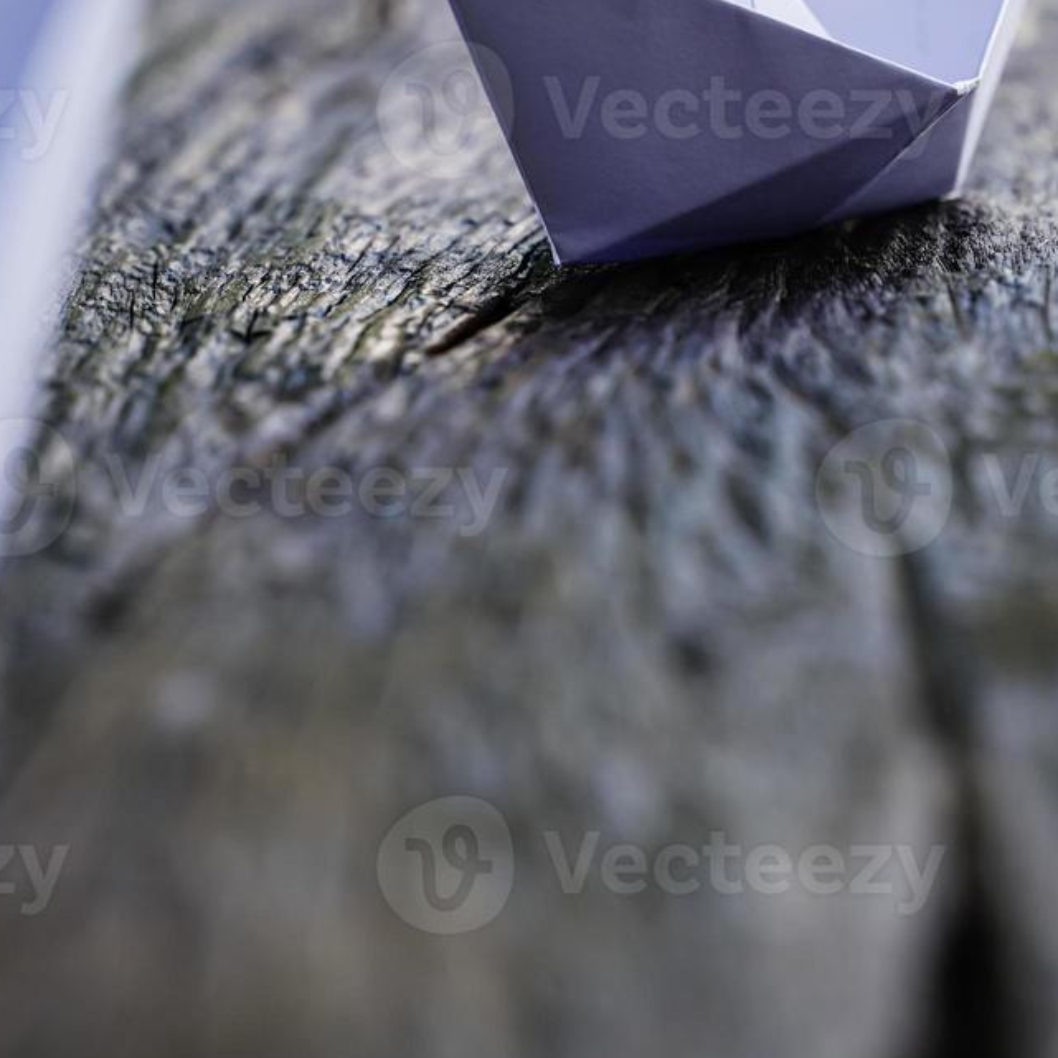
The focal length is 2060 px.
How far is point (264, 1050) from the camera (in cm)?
17.2
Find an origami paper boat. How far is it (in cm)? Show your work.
Location: (748, 65)
Opposite edges: (492, 98), (1019, 20)
Size in the image = sqrt((1019 - 492)^2 + (98 - 20)^2) = 533 px
True size ≈ 8.0 cm
Distance = focal length * true size / size in the image = 2060 * 8.0 / 533 = 30.9 cm
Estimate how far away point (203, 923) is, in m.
0.18
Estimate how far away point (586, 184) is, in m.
0.31
